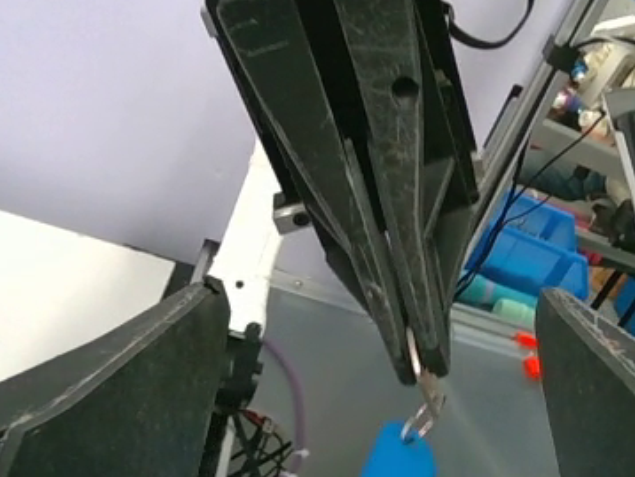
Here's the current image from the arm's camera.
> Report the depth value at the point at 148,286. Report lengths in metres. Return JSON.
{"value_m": 0.815}
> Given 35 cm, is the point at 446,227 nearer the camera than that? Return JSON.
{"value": true}
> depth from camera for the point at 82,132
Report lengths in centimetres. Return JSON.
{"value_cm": 83.7}
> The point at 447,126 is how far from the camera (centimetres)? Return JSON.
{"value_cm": 22.6}
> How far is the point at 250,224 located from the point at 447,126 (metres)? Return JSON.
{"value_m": 0.366}
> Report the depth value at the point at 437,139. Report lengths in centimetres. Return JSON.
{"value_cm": 22.8}
